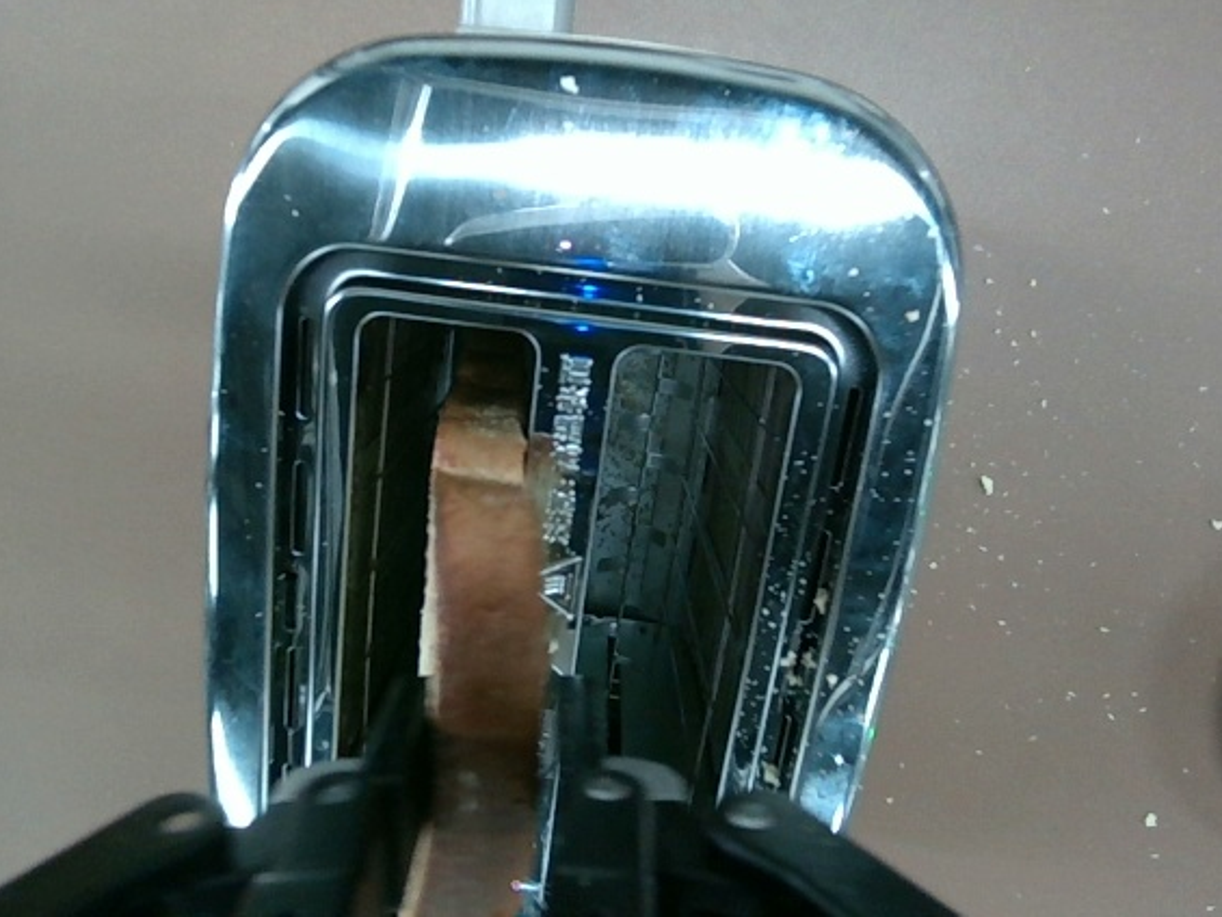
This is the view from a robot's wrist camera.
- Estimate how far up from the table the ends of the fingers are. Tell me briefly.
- The tips are 202 millimetres up.
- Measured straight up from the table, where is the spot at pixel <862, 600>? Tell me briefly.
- Its height is 181 millimetres.
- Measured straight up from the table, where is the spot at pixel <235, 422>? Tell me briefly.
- It's 183 millimetres up.
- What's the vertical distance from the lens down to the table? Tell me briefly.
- The camera is at 345 millimetres.
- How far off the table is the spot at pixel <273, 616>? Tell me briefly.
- It's 183 millimetres up.
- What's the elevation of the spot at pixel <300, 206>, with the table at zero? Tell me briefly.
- Its height is 183 millimetres.
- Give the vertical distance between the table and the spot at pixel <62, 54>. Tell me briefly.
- Its height is 0 millimetres.
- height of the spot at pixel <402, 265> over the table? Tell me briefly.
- It's 183 millimetres up.
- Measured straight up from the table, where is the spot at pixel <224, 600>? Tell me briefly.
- It's 183 millimetres up.
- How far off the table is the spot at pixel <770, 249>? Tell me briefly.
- Its height is 183 millimetres.
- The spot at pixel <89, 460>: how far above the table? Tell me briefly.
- It's 0 millimetres up.
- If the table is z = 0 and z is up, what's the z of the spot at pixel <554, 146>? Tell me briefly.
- Its height is 184 millimetres.
